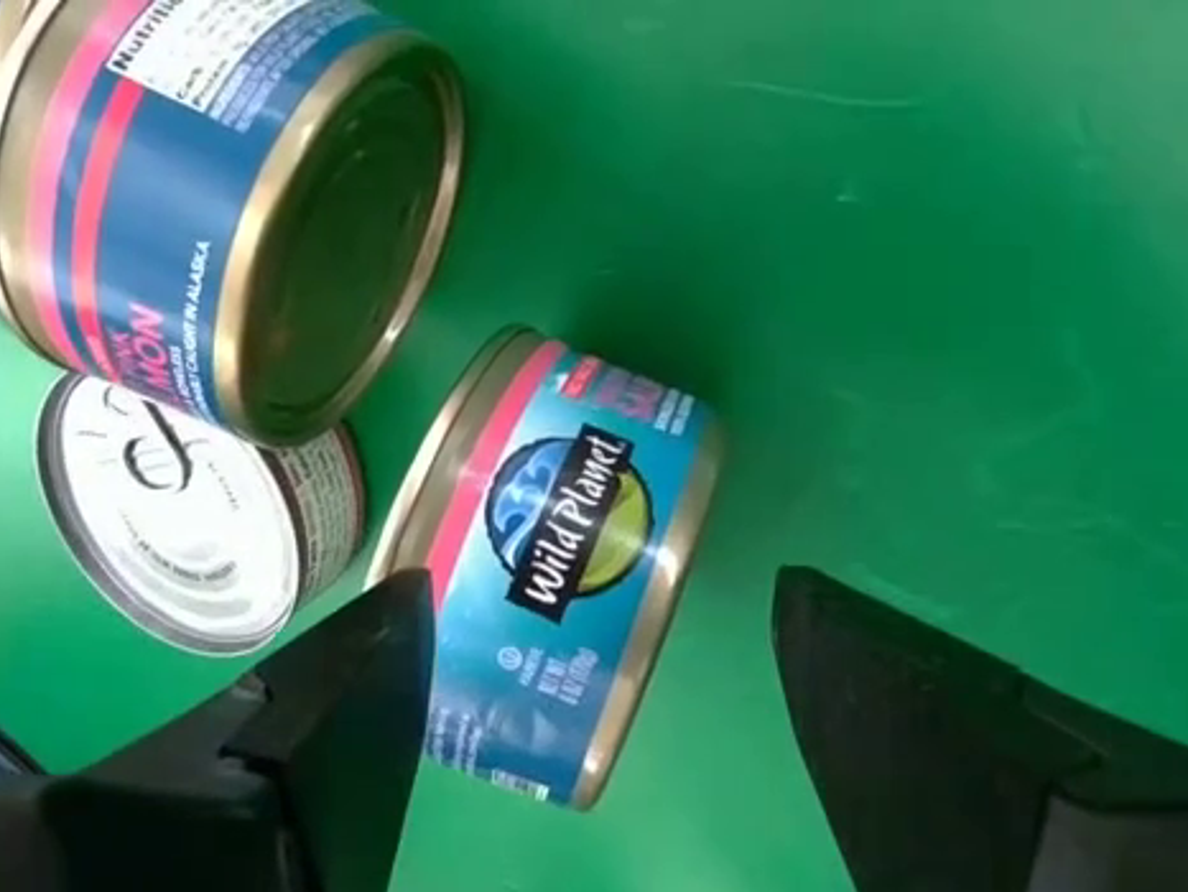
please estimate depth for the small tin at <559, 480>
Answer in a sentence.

The distance between the lens and the small tin at <559, 480> is 126 millimeters.

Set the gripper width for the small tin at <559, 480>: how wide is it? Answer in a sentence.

A gripper closing on the small tin at <559, 480> needs an opening of about 45 millimeters.

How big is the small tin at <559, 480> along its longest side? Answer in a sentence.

The estimated length of the small tin at <559, 480> is 72 millimeters.

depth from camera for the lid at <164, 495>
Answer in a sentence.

Relative to the camera, the lid at <164, 495> sits at a depth of 214 millimeters.

